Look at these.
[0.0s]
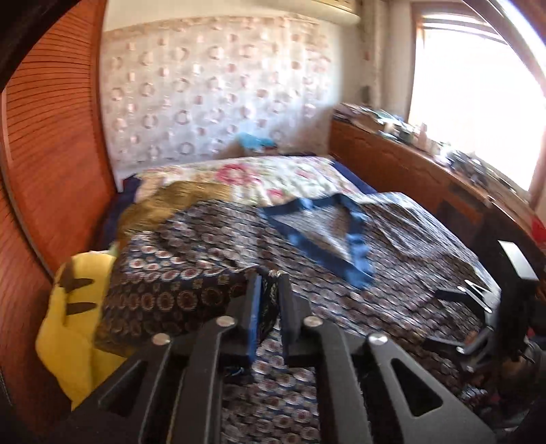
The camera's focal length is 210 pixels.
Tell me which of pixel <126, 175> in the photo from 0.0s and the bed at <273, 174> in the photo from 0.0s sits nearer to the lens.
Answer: bed at <273, 174> in the photo from 0.0s
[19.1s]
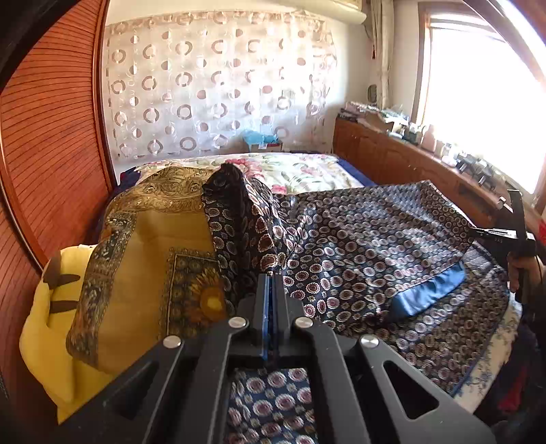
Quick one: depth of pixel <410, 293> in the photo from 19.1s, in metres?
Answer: 0.21
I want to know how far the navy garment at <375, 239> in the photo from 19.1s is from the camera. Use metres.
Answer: 0.29
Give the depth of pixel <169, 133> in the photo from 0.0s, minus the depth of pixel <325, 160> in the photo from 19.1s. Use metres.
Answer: 0.26
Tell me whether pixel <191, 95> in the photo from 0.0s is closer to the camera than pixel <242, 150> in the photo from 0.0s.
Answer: Yes
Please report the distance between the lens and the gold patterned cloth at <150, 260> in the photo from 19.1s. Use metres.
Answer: 0.18
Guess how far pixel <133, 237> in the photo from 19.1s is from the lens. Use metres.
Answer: 0.20
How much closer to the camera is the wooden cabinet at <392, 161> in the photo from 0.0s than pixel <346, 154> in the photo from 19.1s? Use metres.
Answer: 0.57
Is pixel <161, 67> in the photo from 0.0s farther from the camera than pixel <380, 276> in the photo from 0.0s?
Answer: Yes
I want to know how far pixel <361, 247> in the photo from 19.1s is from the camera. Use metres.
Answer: 0.28
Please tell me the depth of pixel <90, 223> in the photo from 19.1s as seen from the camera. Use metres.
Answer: 0.67
